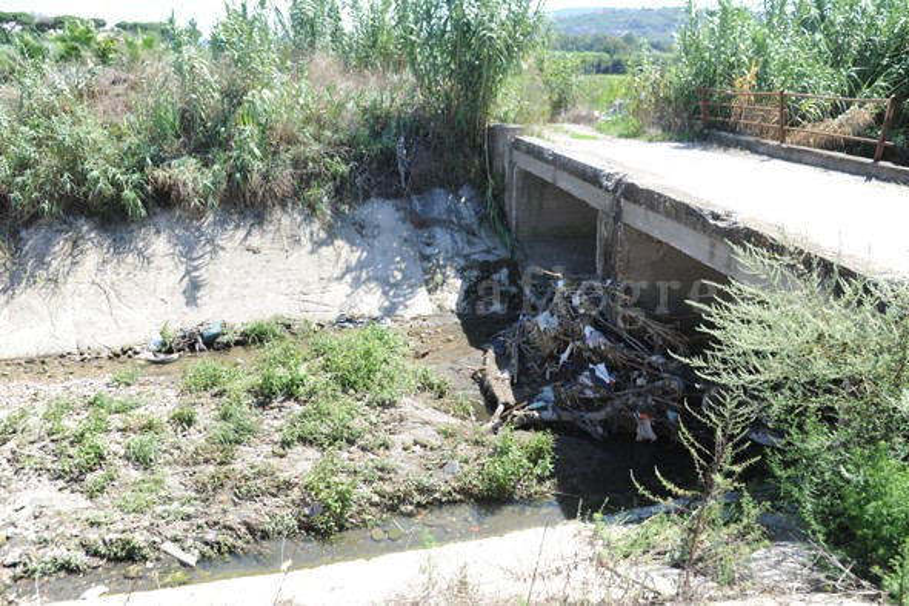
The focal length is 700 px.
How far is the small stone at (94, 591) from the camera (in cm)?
525.4
